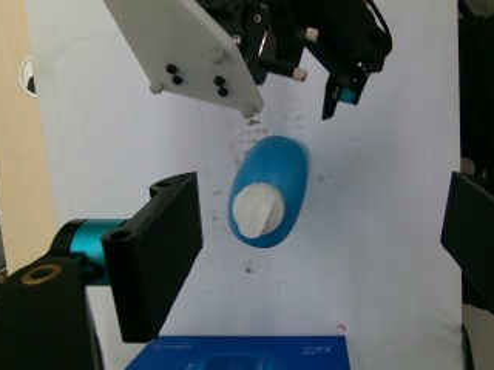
The true width of the white cap at column 258, row 207 is 31 mm.
